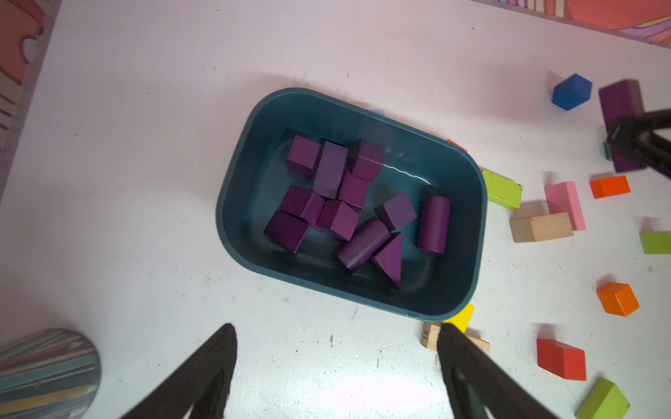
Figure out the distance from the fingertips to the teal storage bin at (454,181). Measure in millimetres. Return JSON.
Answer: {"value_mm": 230}
